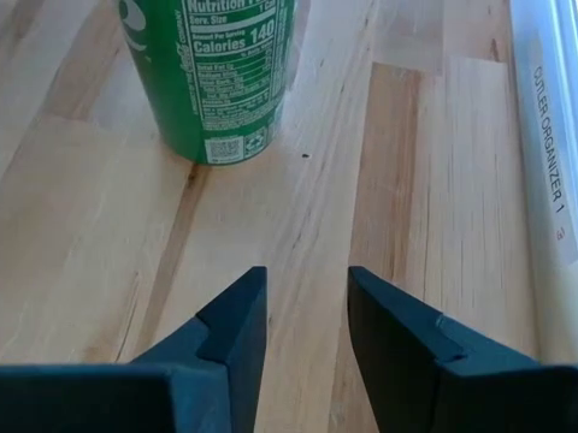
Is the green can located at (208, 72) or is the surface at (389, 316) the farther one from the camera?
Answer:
The green can located at (208, 72)
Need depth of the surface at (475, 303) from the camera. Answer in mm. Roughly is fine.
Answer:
189 millimetres
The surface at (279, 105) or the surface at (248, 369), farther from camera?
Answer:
The surface at (279, 105)
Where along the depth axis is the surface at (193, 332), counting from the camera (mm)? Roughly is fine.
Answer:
66 millimetres
